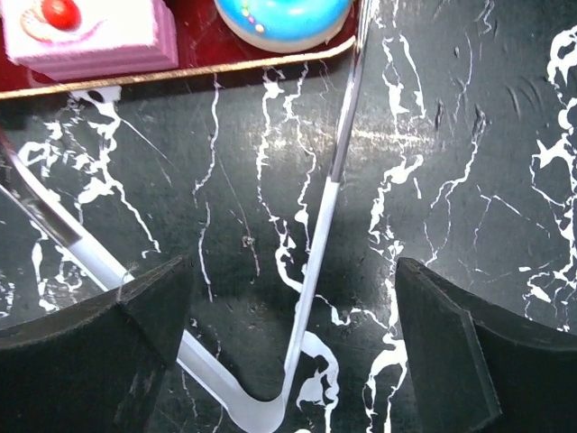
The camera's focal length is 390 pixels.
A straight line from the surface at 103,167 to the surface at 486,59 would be 0.212 m long.
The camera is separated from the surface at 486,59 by 0.199 m.
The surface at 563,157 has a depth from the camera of 0.200 m.
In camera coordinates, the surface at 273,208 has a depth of 0.211 m.
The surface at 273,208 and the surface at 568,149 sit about 0.161 m from each other.
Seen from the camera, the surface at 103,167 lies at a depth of 0.215 m.
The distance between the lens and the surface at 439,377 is 0.096 m.
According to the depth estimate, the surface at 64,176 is 0.217 m from the camera.
